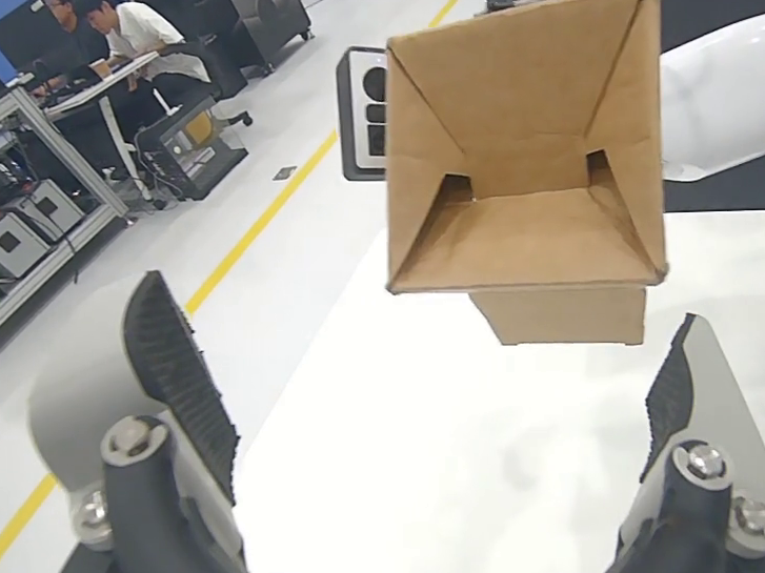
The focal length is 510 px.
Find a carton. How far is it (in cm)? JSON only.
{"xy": [522, 166], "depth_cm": 16.3}
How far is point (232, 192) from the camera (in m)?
2.808
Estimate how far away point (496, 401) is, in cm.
56.5
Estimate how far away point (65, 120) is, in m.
2.796
